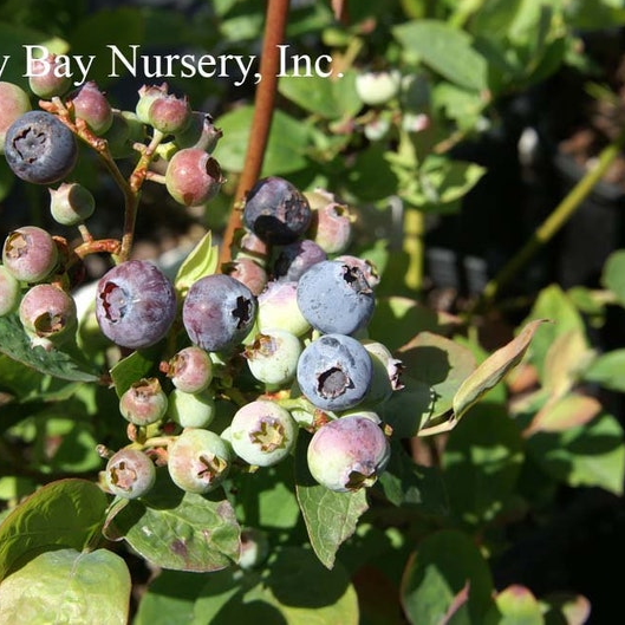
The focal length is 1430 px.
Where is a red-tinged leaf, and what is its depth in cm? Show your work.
Location: (493, 370)
Edge pixels: (454, 410), (544, 319)
Size in the image = sqrt((544 - 454)^2 + (410 - 319)^2) = 128 px
Actual size ≈ 2.2 cm
Depth = focal length * actual size / size in the image = 1430 * 2.2 / 128 = 24.6 cm
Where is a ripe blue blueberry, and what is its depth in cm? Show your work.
Location: (135, 304)
Edge pixels: (134, 347), (136, 260)
Size in the image = sqrt((136 - 134)^2 + (347 - 260)^2) = 87 px
Actual size ≈ 1.5 cm
Depth = focal length * actual size / size in the image = 1430 * 1.5 / 87 = 24.7 cm
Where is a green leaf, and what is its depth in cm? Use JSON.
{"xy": [5, 325], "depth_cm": 26.1}
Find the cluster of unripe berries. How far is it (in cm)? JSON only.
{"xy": [217, 324], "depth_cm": 24.2}
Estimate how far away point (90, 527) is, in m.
0.27
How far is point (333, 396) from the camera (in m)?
0.23
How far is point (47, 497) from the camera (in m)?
0.26
